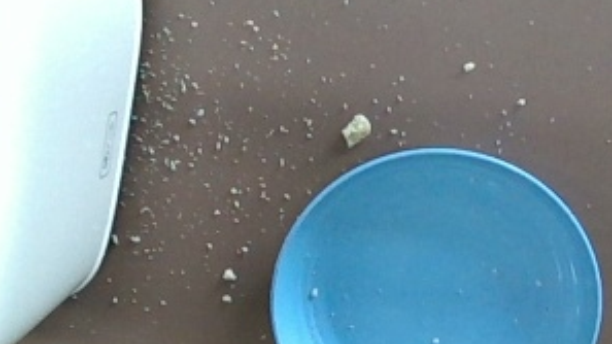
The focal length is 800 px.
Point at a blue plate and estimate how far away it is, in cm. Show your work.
Position in the image: (439, 283)
Edges: (273, 301), (600, 301)
Size in the image = 600 - 273 = 327 px
Real size ≈ 19.5 cm
Distance from the camera = focal length · real size / size in the image = 800 · 19.5 / 327 = 47.7 cm
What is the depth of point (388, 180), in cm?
46.2
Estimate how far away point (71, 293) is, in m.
0.459
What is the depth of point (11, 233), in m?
0.339
